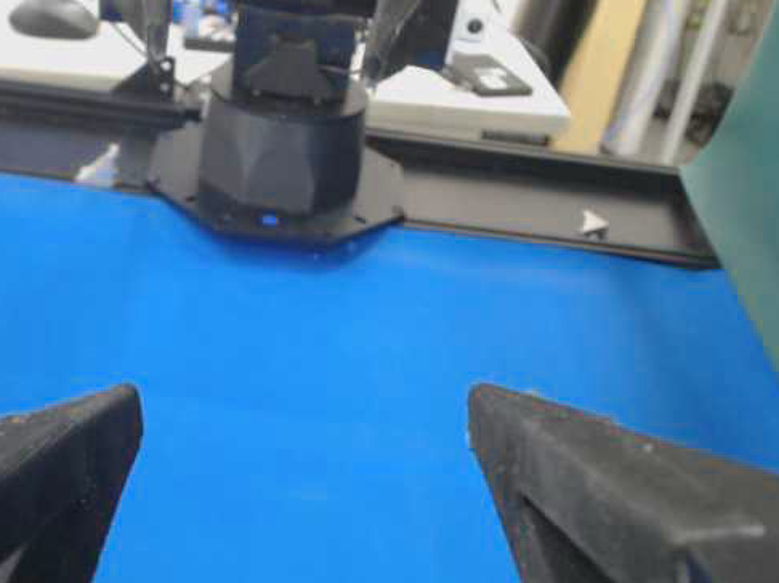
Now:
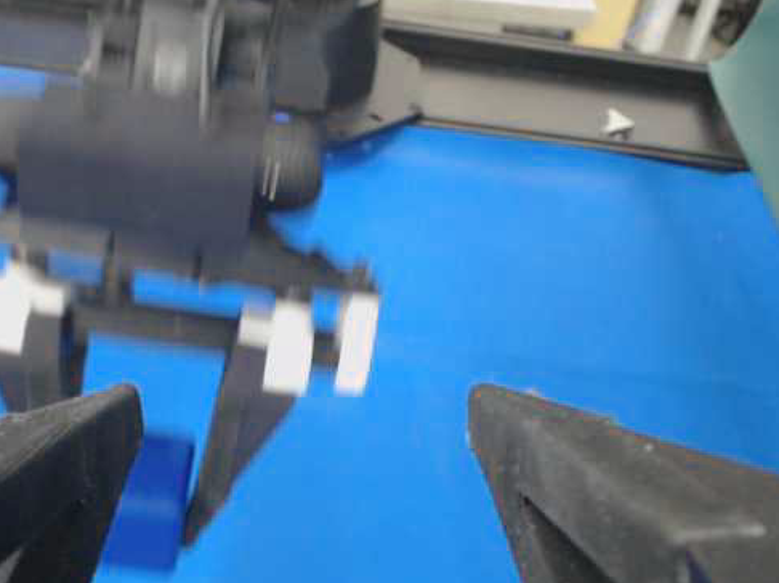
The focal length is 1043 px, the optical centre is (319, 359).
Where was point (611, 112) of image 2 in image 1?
[586, 214]
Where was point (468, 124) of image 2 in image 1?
[449, 225]
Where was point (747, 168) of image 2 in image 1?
[719, 266]
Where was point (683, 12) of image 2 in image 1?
[657, 116]
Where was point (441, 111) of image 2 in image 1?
[423, 213]
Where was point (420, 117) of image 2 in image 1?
[403, 219]
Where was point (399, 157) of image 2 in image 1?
[384, 257]
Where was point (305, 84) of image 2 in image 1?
[291, 187]
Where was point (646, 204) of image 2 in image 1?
[622, 300]
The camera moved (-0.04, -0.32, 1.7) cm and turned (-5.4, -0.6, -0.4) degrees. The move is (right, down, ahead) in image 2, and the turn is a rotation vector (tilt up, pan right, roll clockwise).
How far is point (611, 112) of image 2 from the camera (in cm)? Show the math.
In image 1: (586, 214)
Lens distortion: small
With the camera's turn undone = (586, 214) rotated by (5.4, 0.6, 0.4) degrees = (604, 114)
Parallax in x = 604 − 611 = -7 px, too small to triangulate
Estimated depth ≈ 84.9 cm
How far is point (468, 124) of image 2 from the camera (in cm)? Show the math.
In image 1: (449, 225)
Lens distortion: small
With the camera's turn undone = (449, 225) rotated by (5.4, 0.6, 0.4) degrees = (464, 124)
Parallax in x = 464 − 468 = -4 px, too small to triangulate
Estimated depth ≈ 78.7 cm
